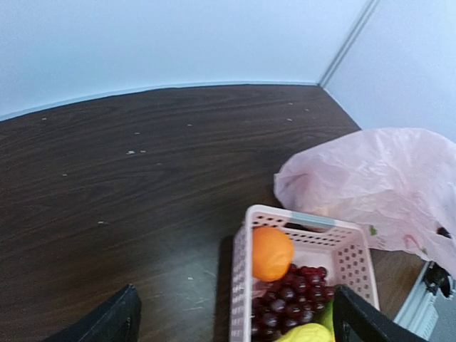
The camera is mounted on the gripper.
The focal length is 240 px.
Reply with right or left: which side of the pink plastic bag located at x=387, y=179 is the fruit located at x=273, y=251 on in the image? Left
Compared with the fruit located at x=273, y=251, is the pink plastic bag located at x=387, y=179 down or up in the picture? Up
